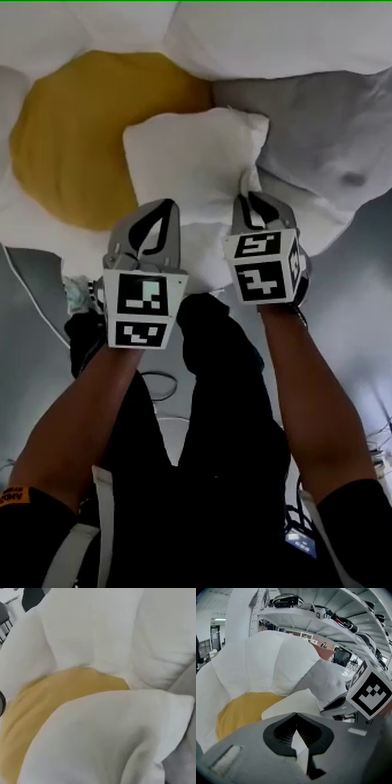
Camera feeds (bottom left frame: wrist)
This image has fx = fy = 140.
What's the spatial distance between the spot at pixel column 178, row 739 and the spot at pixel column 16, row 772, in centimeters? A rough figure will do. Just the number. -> 30
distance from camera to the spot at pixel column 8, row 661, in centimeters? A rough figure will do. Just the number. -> 45
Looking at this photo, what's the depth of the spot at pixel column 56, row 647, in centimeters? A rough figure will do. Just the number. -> 45
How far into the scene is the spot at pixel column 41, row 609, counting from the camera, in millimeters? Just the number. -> 465
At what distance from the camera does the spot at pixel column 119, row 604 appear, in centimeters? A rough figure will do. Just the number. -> 29
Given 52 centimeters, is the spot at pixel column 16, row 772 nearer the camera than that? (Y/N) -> Y
